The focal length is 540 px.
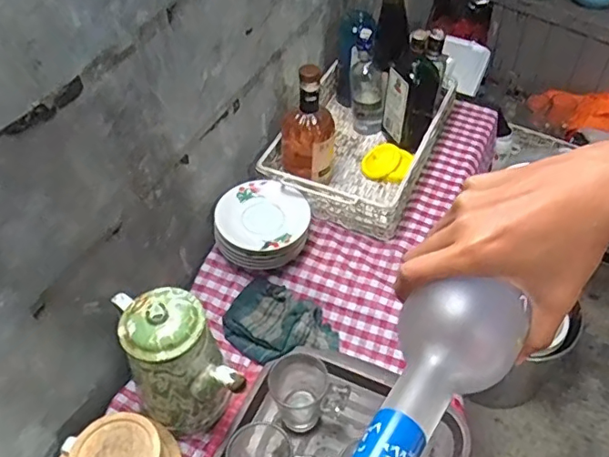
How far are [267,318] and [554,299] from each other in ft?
1.905

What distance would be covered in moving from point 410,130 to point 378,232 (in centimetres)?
23.4

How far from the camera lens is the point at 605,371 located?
161.1 centimetres

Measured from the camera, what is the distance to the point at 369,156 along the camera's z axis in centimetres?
103.3

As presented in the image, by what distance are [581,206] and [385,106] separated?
2.633 ft

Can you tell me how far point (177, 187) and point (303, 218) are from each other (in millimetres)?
202

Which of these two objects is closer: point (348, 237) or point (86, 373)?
point (86, 373)

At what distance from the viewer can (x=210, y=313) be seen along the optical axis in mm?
866

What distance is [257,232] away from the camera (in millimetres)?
863

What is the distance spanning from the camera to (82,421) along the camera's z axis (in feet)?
2.553

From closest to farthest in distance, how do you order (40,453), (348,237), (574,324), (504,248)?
(504,248), (40,453), (348,237), (574,324)

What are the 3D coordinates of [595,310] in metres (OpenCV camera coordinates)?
(0.974, 0.275, 1.756)

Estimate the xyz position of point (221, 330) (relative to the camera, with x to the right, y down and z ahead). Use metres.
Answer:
(-0.128, 0.159, 0.851)

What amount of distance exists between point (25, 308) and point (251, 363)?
0.328 m

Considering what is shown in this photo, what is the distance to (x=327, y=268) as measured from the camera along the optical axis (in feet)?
2.923

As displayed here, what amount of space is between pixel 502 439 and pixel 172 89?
1304mm

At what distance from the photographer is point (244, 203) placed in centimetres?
90.1

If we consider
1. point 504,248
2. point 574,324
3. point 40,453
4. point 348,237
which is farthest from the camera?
point 574,324

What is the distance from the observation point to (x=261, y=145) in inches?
39.21

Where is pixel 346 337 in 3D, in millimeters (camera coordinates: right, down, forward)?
(66, 170, 842)

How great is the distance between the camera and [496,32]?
1668 millimetres

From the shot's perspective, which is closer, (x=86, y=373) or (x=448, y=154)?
(x=86, y=373)
